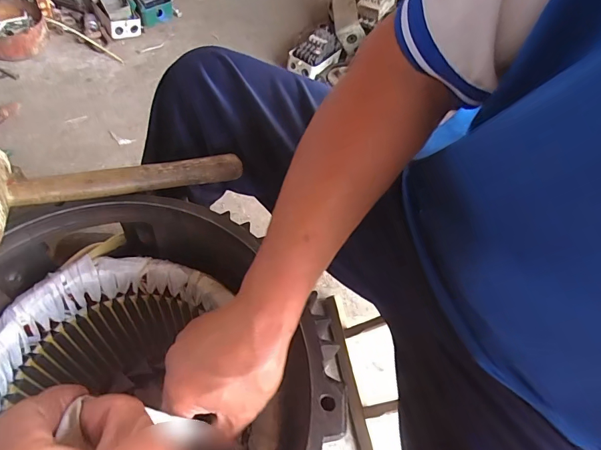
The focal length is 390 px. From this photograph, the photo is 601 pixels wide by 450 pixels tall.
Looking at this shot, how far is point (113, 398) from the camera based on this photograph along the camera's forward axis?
0.550 ft

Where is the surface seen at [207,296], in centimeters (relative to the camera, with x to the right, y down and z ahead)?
(-10.3, 7.9, 41.6)

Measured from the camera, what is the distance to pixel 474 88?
28.7 centimetres

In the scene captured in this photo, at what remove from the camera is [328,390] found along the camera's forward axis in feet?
0.987

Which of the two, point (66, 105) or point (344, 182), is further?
point (66, 105)

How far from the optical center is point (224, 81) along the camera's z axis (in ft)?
1.404

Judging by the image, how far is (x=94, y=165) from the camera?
90.8 cm

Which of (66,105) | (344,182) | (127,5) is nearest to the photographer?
(344,182)

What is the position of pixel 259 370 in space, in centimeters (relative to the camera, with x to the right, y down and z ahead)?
(-3.1, 10.4, 27.5)

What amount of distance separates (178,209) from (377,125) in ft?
0.670

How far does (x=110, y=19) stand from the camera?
3.823 feet

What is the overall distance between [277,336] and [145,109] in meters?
0.982

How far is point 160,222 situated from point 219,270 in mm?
82

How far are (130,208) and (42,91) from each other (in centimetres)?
89.4

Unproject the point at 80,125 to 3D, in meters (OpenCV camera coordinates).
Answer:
(-0.609, -0.276, 1.001)

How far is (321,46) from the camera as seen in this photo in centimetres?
114.3

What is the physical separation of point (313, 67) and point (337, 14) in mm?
223

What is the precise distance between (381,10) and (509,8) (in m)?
0.997

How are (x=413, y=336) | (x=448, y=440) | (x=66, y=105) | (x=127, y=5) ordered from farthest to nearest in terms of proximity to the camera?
1. (x=127, y=5)
2. (x=66, y=105)
3. (x=413, y=336)
4. (x=448, y=440)

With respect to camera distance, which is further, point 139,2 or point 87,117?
point 139,2

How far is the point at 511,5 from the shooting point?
0.238 meters

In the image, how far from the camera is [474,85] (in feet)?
0.922

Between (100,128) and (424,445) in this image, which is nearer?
(424,445)
